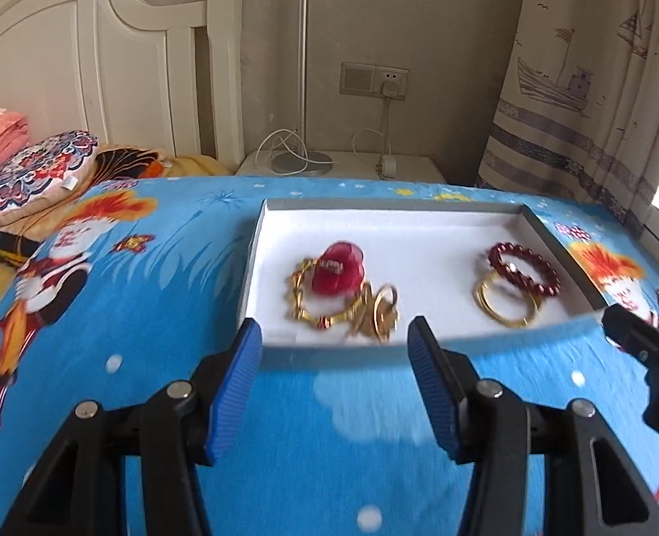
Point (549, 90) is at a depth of 46.7 centimeters.
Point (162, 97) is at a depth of 73.3 centimeters.
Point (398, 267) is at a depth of 28.5 centimeters.
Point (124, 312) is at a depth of 23.0 centimeters.
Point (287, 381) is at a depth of 20.1 centimeters.
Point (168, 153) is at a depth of 80.2 centimeters.
